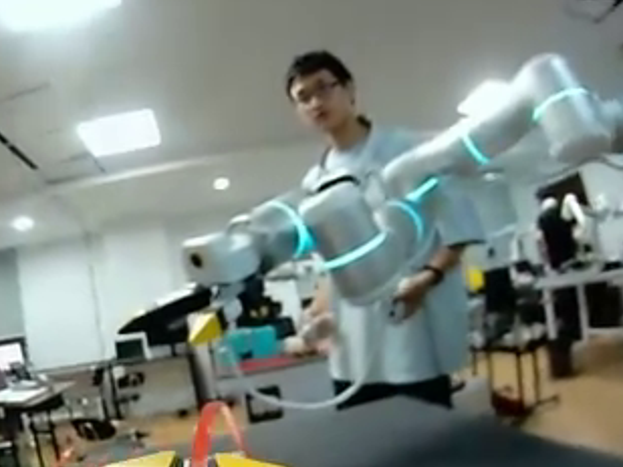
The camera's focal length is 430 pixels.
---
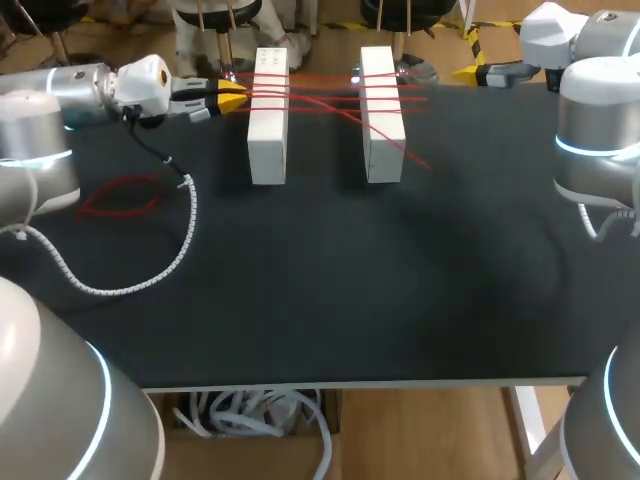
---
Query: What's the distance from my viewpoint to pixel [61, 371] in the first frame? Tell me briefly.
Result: Somewhere near 439 centimetres.
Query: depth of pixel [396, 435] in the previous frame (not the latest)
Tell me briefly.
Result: 63 centimetres, roughly.
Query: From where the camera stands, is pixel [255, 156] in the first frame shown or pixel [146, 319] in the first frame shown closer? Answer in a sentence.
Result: It's pixel [146, 319] in the first frame shown.
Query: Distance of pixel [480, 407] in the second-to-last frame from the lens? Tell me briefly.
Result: Roughly 233 centimetres.
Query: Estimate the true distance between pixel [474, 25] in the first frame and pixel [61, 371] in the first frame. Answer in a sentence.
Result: They're about 563 centimetres apart.
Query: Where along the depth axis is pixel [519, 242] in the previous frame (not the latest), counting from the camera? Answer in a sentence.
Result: That's 507 centimetres.
